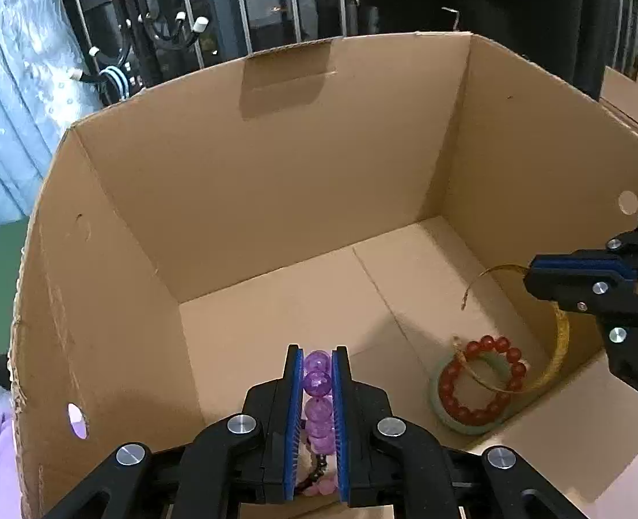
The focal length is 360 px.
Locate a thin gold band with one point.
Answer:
(559, 345)

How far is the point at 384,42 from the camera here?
217 millimetres

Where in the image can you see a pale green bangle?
(441,408)

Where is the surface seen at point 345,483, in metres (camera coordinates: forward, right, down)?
(0.066, 0.006, 0.048)

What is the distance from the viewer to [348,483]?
0.209 feet

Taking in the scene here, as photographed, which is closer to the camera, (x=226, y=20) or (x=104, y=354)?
(x=104, y=354)

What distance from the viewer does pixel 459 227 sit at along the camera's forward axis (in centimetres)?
36.0

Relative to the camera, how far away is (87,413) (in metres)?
0.11

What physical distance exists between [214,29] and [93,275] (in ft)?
2.68

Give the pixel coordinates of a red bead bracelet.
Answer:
(484,379)

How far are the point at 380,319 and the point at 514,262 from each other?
0.443 feet

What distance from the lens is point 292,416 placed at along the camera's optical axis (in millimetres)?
84

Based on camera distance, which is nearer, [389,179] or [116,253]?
[116,253]

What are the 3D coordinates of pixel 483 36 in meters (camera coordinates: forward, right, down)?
(0.512, 0.305, -0.417)

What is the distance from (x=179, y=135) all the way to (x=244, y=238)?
0.378 ft

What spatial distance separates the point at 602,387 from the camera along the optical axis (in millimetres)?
144

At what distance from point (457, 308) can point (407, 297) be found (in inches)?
1.93

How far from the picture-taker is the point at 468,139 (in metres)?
0.29

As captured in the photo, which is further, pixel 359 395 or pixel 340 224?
pixel 340 224

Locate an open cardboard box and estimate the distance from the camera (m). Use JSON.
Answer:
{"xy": [262, 177], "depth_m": 0.267}

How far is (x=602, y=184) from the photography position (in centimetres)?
17.2
